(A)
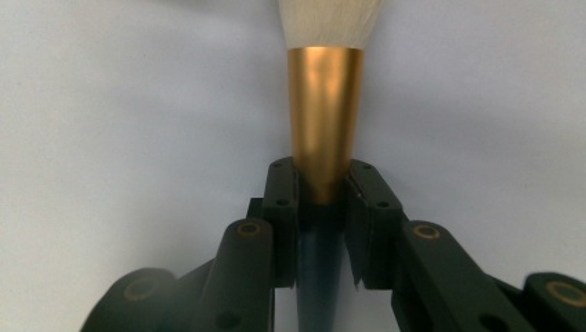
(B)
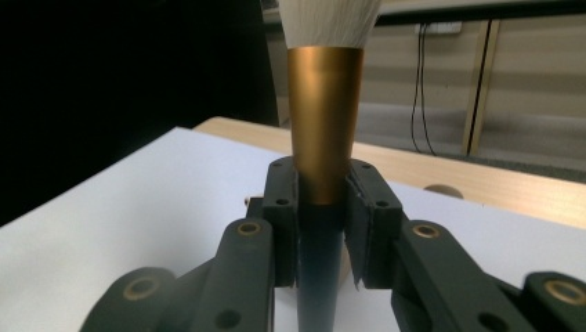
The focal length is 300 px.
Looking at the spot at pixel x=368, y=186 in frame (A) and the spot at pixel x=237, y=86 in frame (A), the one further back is the spot at pixel x=237, y=86 in frame (A).
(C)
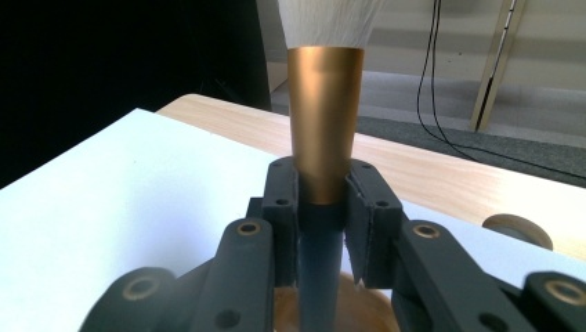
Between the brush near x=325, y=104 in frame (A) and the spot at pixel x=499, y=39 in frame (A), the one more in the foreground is the brush near x=325, y=104 in frame (A).
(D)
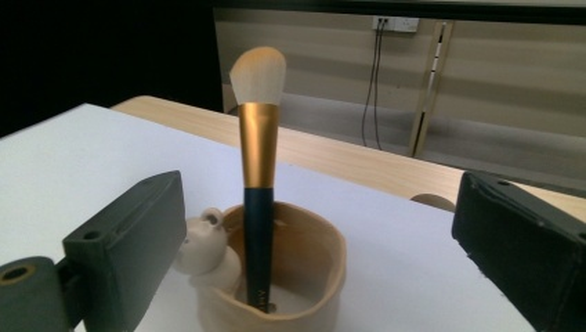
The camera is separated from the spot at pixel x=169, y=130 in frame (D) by 41.0 centimeters.
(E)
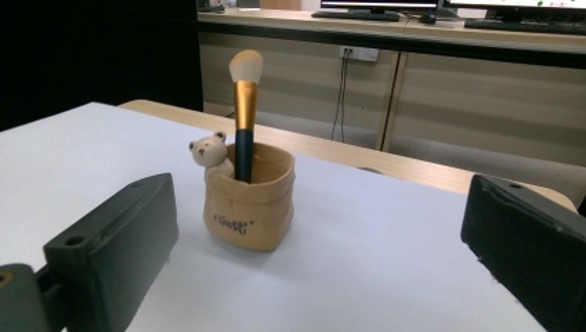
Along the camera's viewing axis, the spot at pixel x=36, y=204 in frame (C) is 35.4 centimeters out.
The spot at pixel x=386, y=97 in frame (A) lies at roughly 10.0 centimeters from the camera.
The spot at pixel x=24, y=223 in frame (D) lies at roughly 27.7 centimeters from the camera.
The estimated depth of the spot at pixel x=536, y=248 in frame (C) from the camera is 22.3 centimeters.
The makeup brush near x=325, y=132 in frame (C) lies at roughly 7.5 centimeters from the camera.
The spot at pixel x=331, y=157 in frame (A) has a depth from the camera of 7.6 centimeters.
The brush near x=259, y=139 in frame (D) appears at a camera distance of 16.3 centimeters.
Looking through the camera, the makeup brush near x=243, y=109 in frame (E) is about 27.6 centimeters away.
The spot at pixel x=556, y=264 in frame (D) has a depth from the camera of 6.2 centimeters.
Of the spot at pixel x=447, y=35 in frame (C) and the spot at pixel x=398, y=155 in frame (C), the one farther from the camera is the spot at pixel x=447, y=35 in frame (C).
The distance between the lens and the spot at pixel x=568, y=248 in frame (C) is 24.1 centimeters.
